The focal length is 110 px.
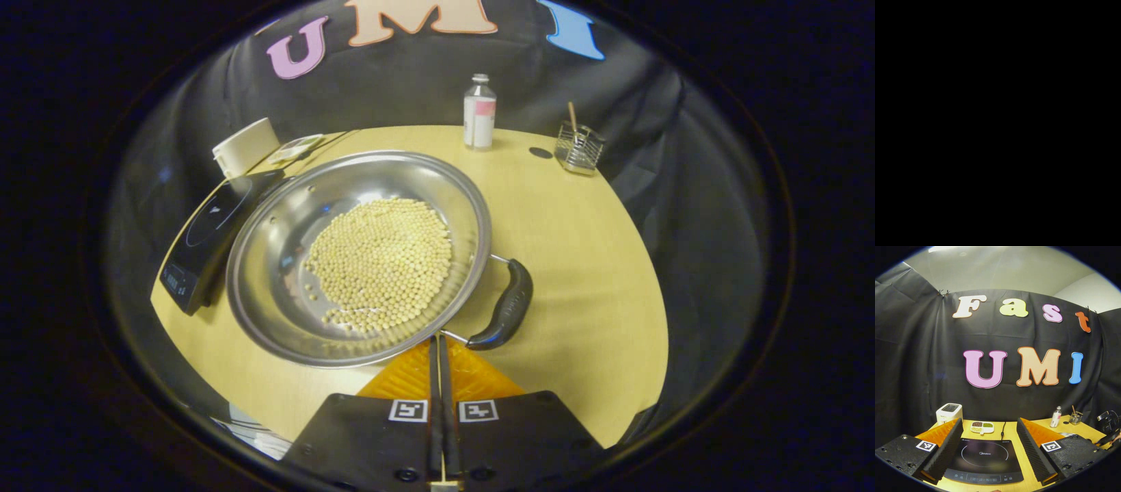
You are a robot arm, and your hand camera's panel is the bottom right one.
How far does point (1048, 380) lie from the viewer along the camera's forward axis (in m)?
0.743

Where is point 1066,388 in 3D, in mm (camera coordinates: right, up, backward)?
(561, -172, -759)

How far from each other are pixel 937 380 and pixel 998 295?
0.976 metres

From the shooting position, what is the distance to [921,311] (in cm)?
57.6

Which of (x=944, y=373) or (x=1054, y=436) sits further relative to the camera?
(x=944, y=373)

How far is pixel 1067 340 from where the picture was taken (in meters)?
0.739

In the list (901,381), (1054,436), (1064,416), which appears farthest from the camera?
(1064,416)

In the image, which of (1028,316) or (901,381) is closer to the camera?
(901,381)

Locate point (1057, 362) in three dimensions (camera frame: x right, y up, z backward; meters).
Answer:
(0.444, 0.060, -0.732)

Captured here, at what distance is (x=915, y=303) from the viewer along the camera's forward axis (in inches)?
18.56

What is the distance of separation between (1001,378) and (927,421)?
2.368 feet

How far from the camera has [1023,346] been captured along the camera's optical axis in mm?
735

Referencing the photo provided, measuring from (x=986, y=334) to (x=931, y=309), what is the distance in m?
0.579

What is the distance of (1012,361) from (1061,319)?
63.3 cm

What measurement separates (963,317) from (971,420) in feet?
3.061

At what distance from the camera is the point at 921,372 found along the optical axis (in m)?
0.660

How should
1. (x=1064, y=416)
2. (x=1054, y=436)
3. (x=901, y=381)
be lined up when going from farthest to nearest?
(x=1064, y=416)
(x=901, y=381)
(x=1054, y=436)

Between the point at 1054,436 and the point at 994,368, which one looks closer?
the point at 1054,436

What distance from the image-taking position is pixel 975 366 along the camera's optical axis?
73.4cm

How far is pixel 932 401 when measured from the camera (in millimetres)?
730

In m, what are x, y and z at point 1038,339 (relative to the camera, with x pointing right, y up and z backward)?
(0.297, 0.245, -0.740)

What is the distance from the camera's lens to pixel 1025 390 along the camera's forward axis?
29.31 inches

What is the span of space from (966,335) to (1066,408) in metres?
1.070
